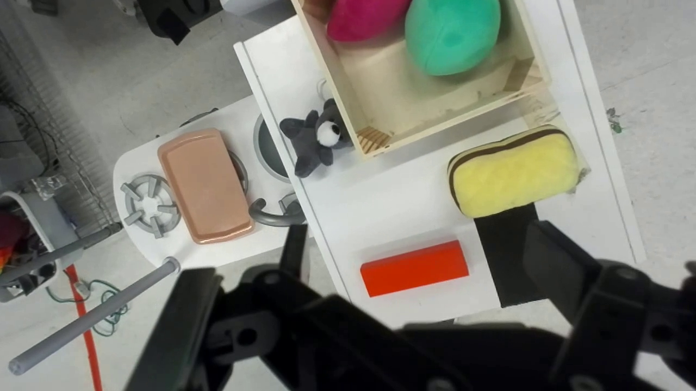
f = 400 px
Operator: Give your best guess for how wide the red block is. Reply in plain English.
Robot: Approximately 3.2 cm.
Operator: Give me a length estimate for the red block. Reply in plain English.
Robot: Probably 9.1 cm.
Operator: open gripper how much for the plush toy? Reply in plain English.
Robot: Around 5.1 cm, I'd say.
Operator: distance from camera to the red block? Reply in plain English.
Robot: 35.2 cm from the camera.
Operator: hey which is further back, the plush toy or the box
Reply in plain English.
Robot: The box is farther.
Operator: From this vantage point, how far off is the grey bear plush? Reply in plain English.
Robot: Somewhere near 31.9 cm.
